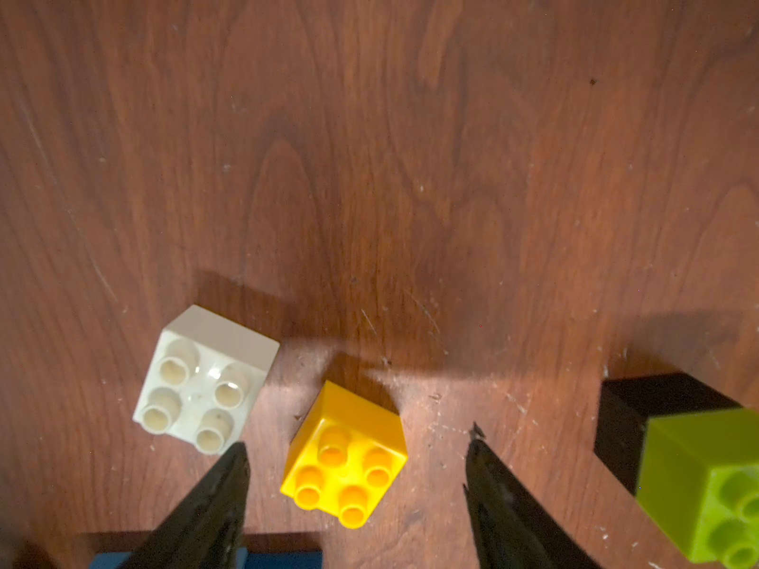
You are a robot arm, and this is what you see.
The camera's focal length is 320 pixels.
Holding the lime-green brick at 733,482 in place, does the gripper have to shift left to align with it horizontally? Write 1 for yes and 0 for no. 0
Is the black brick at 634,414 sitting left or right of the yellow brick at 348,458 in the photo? right
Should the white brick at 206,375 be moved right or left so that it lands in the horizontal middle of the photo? right
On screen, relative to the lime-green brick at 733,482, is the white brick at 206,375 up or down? up
